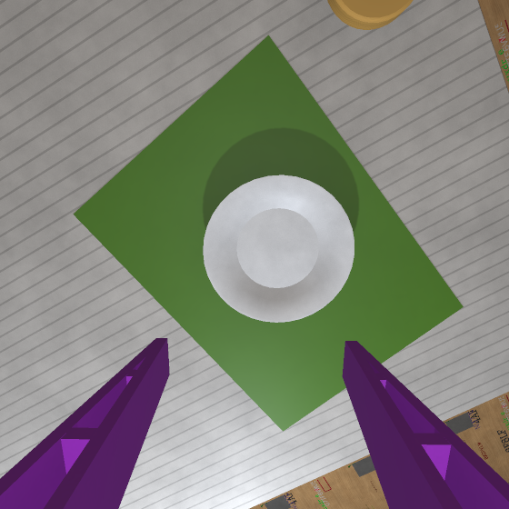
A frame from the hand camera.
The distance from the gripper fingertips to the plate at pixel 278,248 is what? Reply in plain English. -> The straight-line distance between the gripper tips and the plate is 26.5 centimetres.
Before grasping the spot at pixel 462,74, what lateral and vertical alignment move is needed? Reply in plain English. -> Aiming the tool tip at the spot at pixel 462,74 without moving forward requires 21.0 centimetres to the right and 16.1 centimetres up.
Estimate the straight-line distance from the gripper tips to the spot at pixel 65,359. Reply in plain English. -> The spot at pixel 65,359 is located 38.9 centimetres from the end effector's fingertips.
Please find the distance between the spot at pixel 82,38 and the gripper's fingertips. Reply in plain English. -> The gap from the gripper tips to the spot at pixel 82,38 is around 36.9 centimetres.
